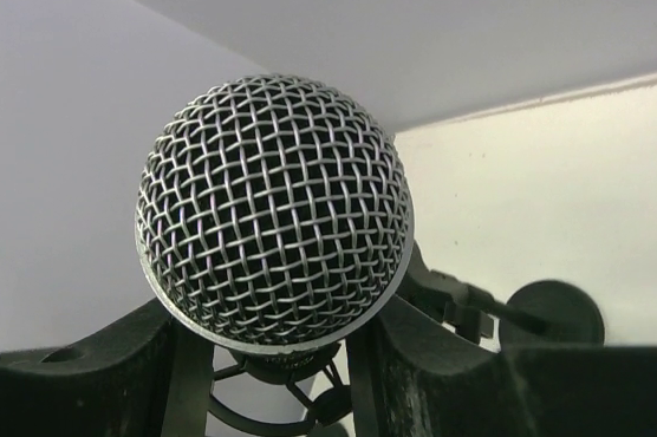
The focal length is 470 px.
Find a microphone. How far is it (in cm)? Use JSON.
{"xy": [277, 222], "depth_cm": 7.7}
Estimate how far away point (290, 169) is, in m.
0.08
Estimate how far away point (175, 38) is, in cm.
74.9
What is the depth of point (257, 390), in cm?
81.0
